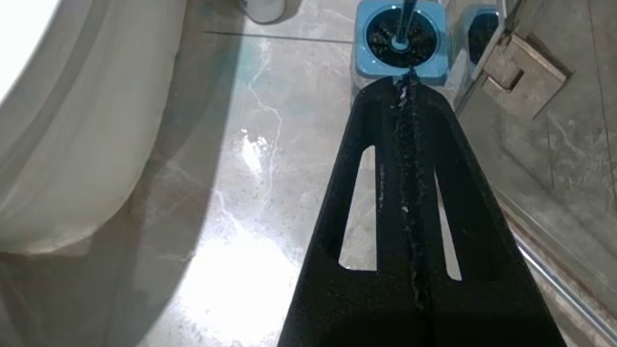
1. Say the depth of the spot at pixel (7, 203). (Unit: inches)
It's roughly 18.8 in from the lens.
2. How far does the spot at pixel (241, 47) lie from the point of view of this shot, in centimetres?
Somewhere near 81.3 cm.
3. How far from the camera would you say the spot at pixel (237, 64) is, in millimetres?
Around 804 mm.
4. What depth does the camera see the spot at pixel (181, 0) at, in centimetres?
Somewhere near 83.5 cm.
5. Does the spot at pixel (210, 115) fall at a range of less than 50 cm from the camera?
no
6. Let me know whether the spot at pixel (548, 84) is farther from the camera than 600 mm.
no
